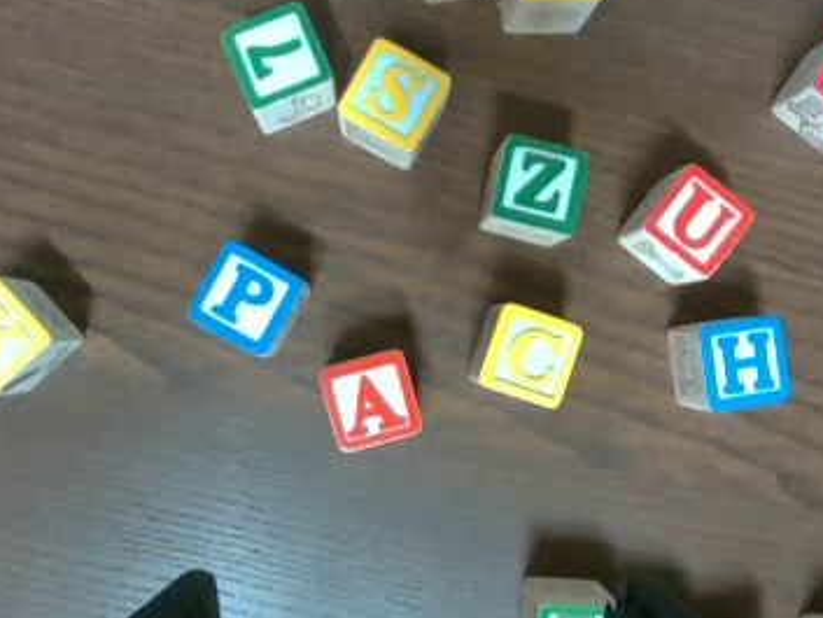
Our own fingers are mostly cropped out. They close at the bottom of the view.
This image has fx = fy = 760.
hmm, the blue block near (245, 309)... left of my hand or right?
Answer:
left
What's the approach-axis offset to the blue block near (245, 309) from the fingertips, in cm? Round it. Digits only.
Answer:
16
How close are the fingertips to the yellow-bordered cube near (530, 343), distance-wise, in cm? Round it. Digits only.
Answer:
17
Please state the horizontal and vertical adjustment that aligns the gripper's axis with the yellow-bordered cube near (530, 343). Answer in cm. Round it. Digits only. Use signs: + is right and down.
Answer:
(4, 4)
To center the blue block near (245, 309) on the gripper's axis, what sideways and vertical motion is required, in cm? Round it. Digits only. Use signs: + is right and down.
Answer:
(-5, 3)
